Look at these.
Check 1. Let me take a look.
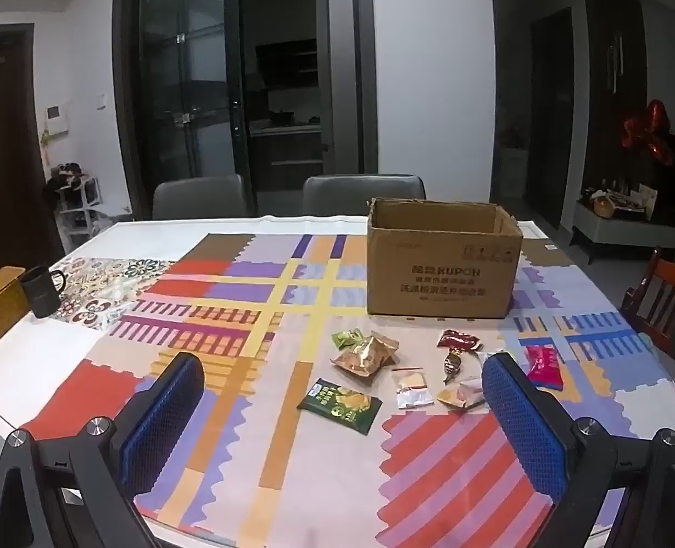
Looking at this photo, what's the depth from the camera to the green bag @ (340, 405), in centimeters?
37.7
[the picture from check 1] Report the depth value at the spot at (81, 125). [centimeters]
165.5
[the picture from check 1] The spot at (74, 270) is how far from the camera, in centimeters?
75.3
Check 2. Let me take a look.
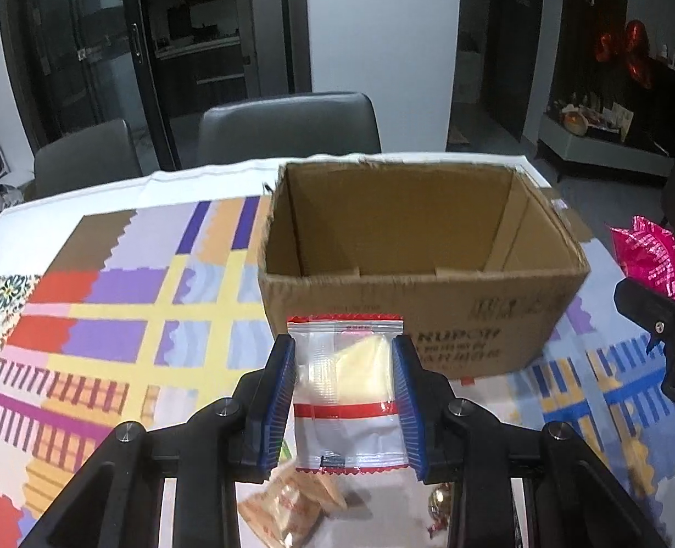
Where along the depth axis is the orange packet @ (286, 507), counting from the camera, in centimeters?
19.9
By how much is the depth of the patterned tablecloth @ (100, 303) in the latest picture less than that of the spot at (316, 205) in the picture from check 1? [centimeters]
61.1
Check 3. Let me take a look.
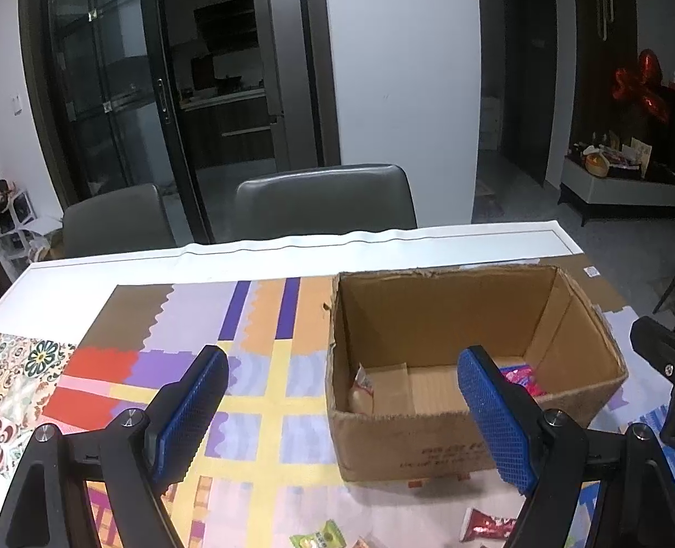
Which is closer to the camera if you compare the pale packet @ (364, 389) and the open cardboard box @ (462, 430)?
open cardboard box
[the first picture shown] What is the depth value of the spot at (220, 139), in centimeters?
177.0
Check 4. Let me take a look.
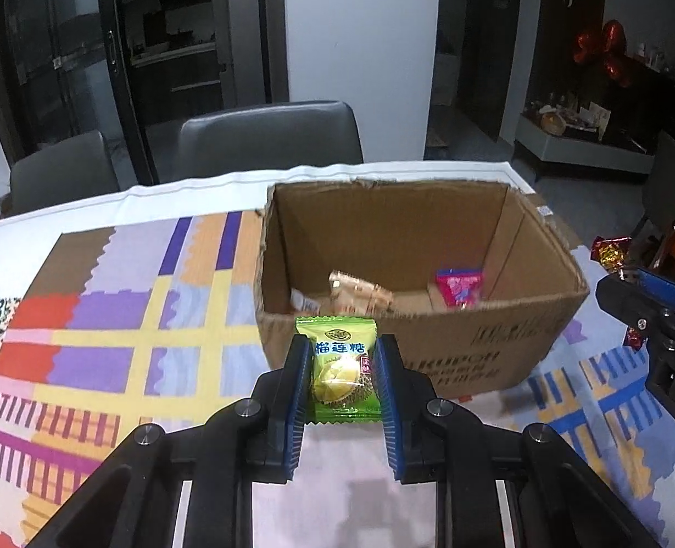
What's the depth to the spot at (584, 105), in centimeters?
187.1
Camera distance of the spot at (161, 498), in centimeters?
5.2
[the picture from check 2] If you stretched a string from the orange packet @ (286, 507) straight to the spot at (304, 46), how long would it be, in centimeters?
136.6
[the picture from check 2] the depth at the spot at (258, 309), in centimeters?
37.5
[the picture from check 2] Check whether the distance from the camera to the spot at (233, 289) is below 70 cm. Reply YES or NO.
YES
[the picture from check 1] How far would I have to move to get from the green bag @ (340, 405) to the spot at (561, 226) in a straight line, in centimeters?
308.4
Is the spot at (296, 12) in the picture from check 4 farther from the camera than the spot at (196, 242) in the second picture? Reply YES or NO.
YES
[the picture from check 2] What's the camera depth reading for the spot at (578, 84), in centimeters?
172.9
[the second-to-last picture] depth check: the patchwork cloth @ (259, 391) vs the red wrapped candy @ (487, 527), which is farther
patchwork cloth
